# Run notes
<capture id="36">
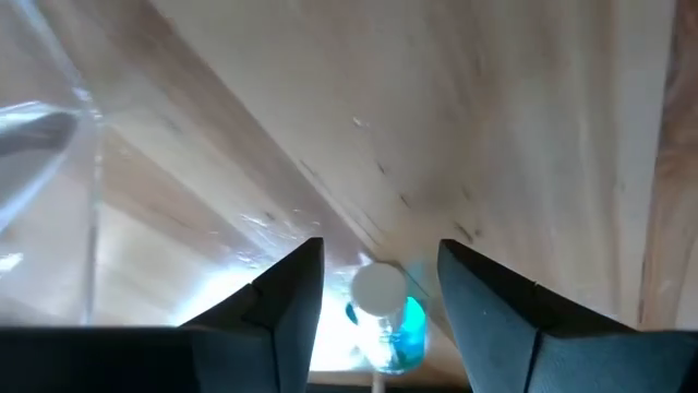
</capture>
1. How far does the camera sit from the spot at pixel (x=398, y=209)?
4.8in
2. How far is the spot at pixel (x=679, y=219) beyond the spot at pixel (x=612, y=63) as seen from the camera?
1.3in
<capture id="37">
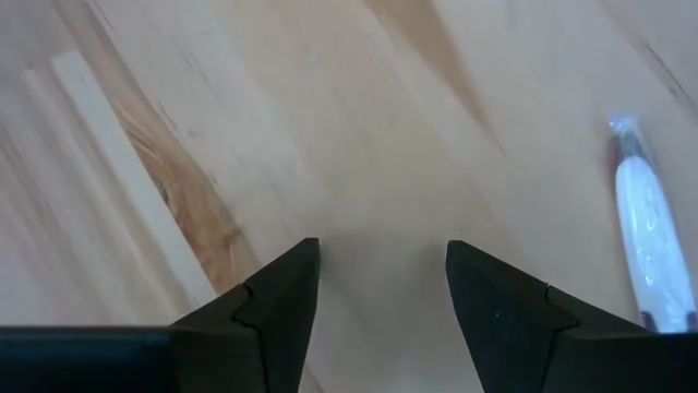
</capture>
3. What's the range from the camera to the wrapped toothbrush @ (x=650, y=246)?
4.5in
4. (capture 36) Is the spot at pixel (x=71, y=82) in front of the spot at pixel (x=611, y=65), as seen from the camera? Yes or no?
No
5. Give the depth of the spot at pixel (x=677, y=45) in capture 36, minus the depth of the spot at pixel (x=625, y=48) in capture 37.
-2.9in
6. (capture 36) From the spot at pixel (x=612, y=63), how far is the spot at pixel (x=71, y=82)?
5.2in
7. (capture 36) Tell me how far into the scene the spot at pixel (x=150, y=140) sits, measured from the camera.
4.3in
